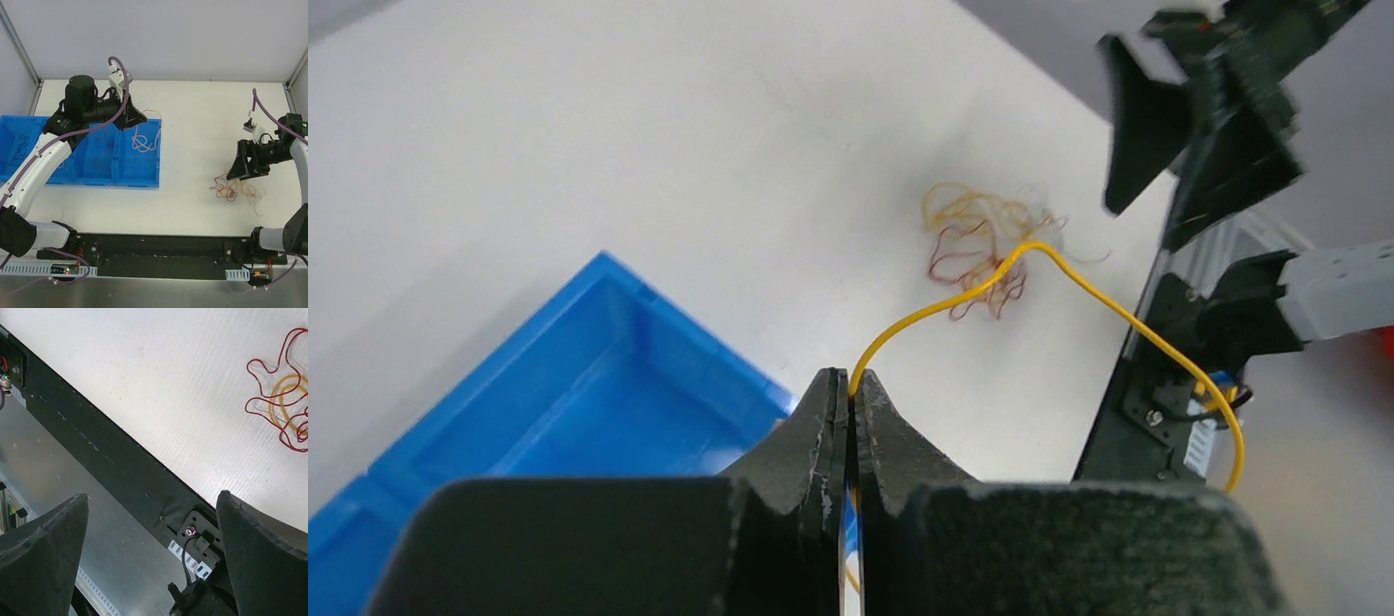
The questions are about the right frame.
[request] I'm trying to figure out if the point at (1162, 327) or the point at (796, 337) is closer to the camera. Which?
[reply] point at (796, 337)
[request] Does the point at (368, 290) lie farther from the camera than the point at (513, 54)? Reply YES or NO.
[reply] NO
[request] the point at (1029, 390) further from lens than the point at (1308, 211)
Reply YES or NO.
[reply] NO
